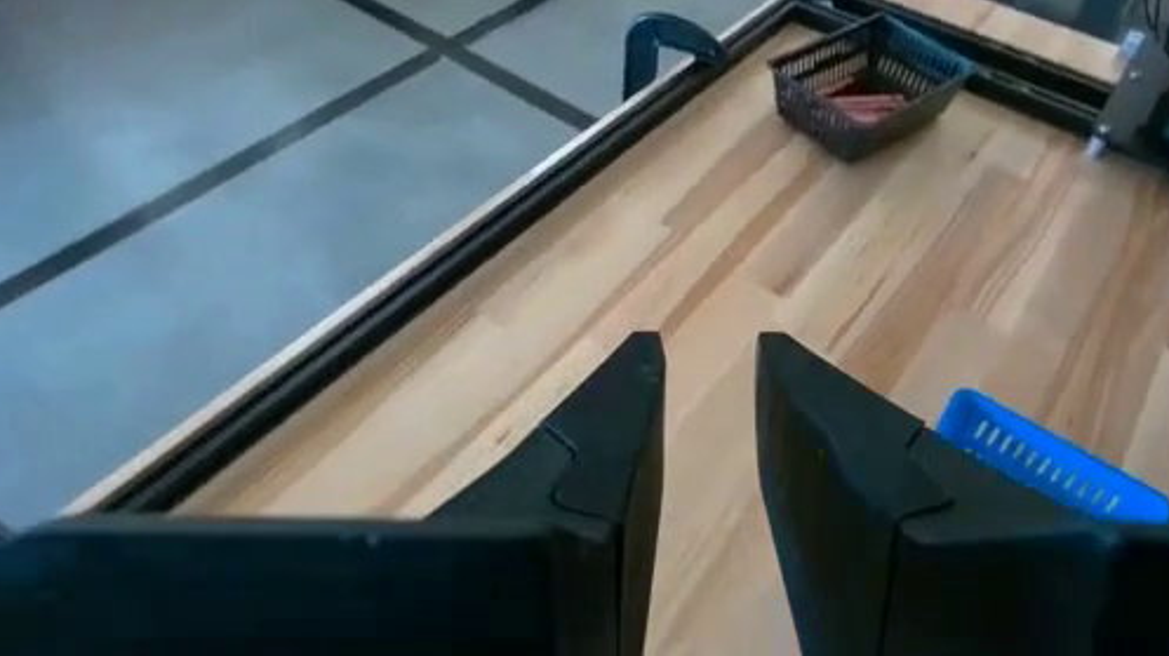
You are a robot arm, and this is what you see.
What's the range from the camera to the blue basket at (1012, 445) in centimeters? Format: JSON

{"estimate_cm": 41.2}

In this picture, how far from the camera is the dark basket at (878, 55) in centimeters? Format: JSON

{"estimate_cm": 72.5}

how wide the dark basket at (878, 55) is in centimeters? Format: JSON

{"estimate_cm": 16.2}

